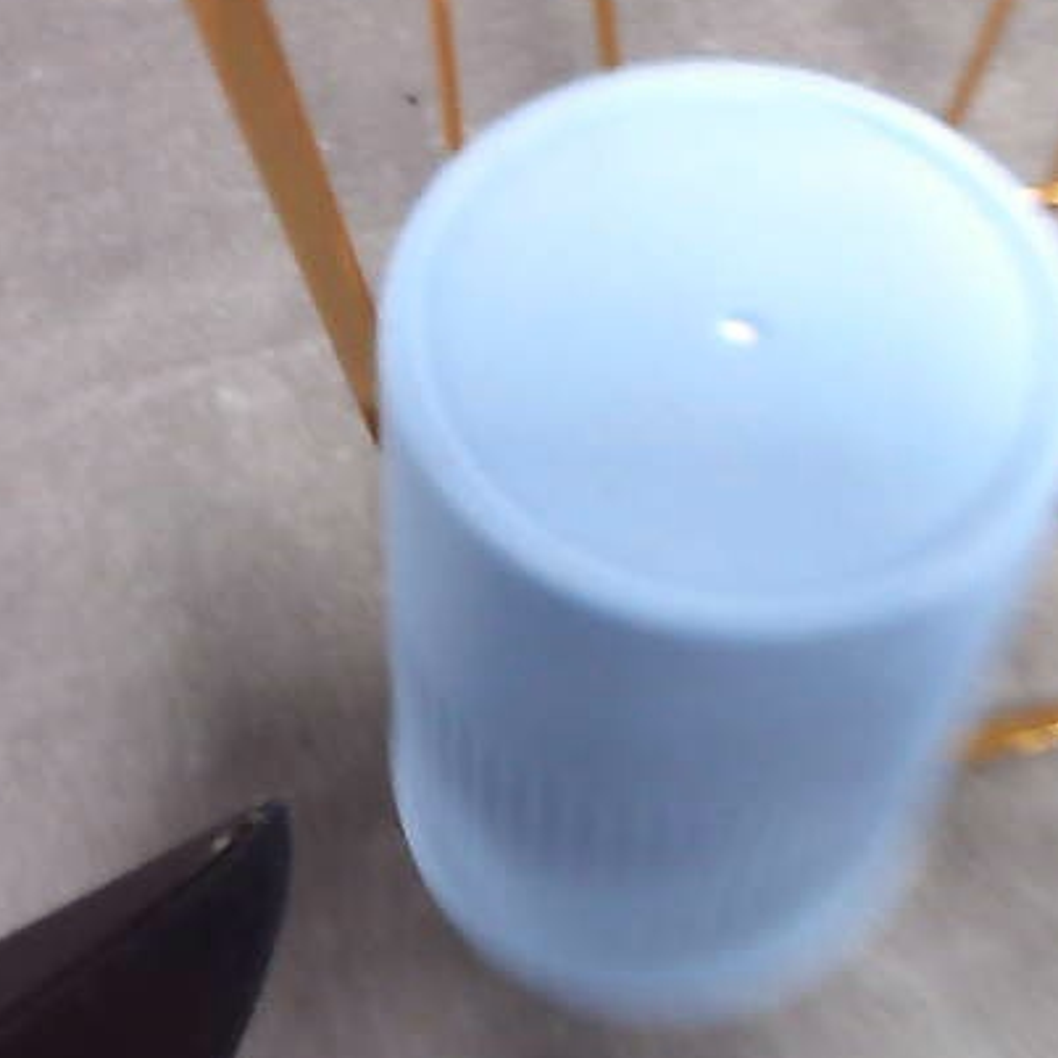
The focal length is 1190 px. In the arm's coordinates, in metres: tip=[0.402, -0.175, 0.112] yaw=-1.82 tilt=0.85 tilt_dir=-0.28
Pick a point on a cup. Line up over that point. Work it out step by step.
Cup: at (725, 527)
Where the gripper would land: (692, 835)
Offset right in the image ≈ 0.001 m
Offset up in the image ≈ 0.009 m
Image right, in the arm's axes = (cos(yaw), sin(yaw)) = (cos(-1.82), sin(-1.82)) = (-0.247, -0.969)
Image up, in the arm's axes = (-sin(yaw), cos(yaw)) = (0.969, -0.247)
Move = offset right * image right + offset up * image up = 0.001 * (-0.247, -0.969) + 0.009 * (0.969, -0.247) = (0.008, -0.003) m
New position = tip + move = (0.402, -0.175) + (0.008, -0.003) = (0.410, -0.178) m
Distance to move = sqrt(0.008^2 + (-0.003)^2) = 0.009 m
Lined up to begin with (within 0.02 m)? 0.009 < 0.02, so yes
